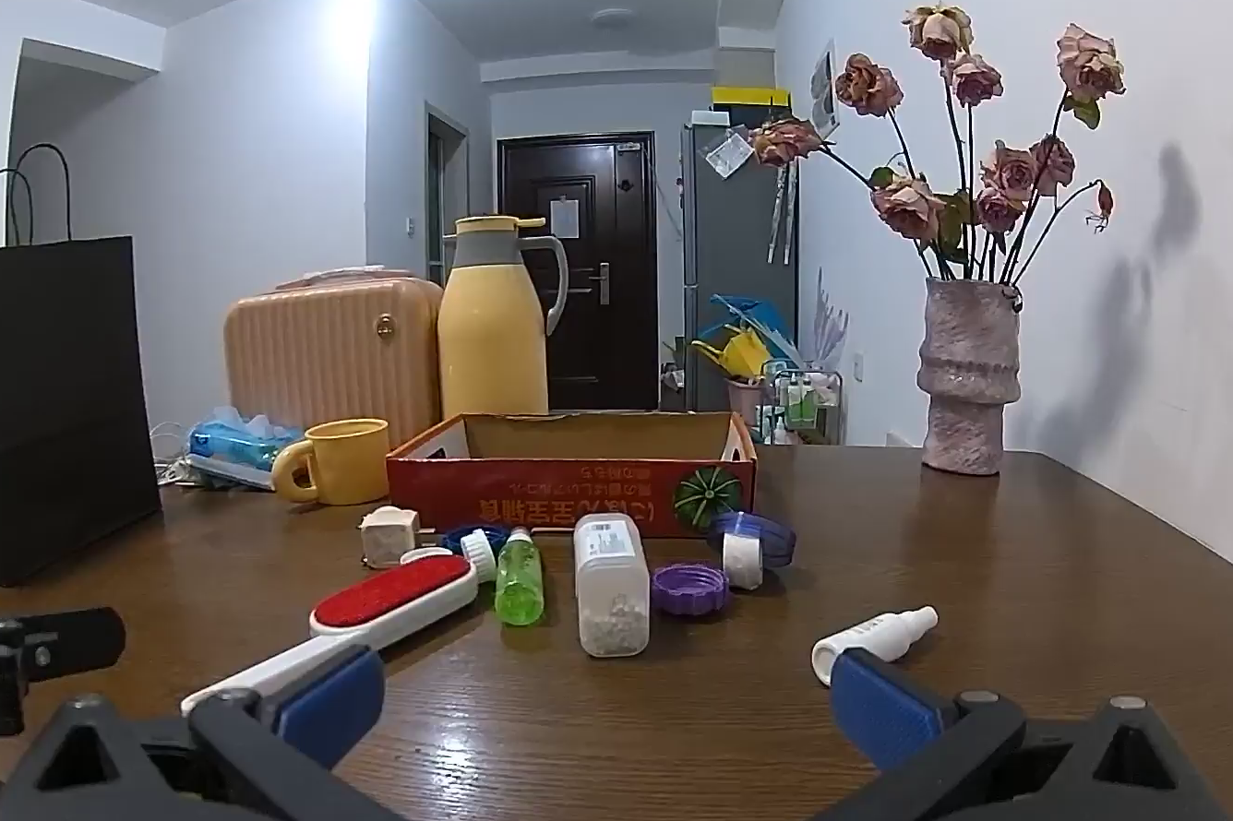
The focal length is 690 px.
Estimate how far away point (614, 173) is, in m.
4.731
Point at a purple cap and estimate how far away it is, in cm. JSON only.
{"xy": [687, 588], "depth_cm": 46.1}
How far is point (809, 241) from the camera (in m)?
2.857
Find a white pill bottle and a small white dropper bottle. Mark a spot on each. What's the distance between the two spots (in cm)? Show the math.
White pill bottle: pixel (609, 547), depth ≈ 40.7 cm
Small white dropper bottle: pixel (886, 634), depth ≈ 37.1 cm
Difference across the image ≈ 16.8 cm
Depth difference = 40.7 - 37.1 = 3.6 cm
Straight-line distance = sqrt(difference across the image^2 + depth difference^2) = sqrt(16.8^2 + 3.6^2) = 17.2 cm
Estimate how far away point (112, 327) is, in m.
0.600
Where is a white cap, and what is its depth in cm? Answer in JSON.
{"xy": [476, 547], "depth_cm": 49.6}
